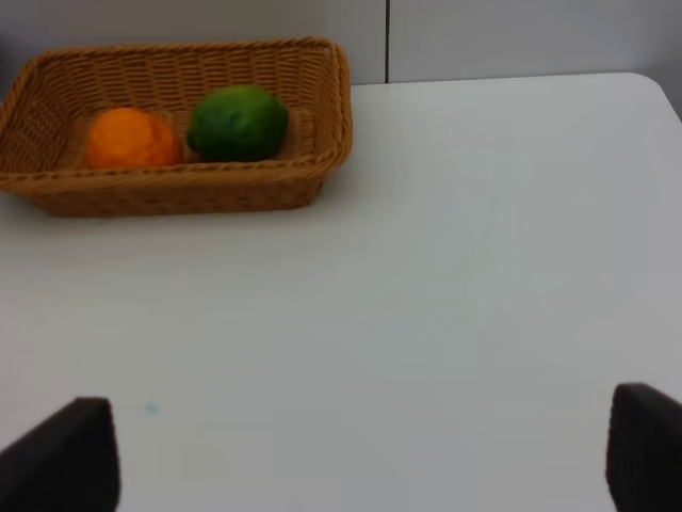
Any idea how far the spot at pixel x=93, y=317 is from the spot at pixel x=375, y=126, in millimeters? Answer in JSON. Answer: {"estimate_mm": 315}
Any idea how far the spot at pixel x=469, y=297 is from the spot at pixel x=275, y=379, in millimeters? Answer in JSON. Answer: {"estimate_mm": 156}
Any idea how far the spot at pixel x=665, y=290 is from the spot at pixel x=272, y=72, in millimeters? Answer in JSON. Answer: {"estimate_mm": 398}
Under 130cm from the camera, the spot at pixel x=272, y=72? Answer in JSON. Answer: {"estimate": true}
